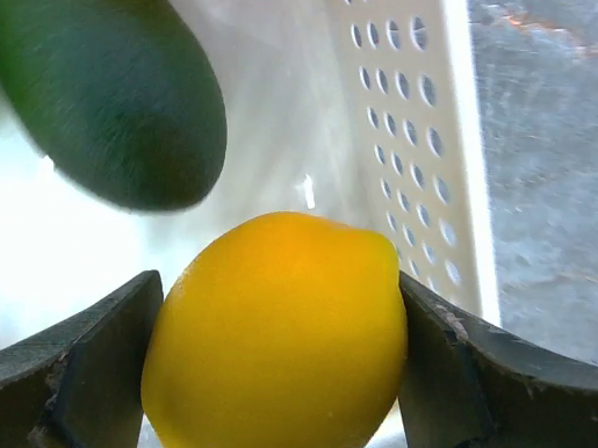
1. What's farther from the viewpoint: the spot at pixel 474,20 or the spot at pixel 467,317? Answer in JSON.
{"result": "spot at pixel 474,20"}
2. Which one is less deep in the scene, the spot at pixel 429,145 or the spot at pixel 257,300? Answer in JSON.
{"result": "spot at pixel 257,300"}
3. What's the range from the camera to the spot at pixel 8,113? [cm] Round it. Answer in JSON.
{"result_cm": 16}
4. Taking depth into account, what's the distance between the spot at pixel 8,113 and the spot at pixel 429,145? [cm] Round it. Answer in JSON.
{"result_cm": 15}
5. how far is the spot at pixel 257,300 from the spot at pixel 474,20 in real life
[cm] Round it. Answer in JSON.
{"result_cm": 15}
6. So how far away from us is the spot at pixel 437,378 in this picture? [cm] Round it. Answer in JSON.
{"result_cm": 10}
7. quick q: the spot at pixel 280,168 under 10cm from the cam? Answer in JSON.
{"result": false}
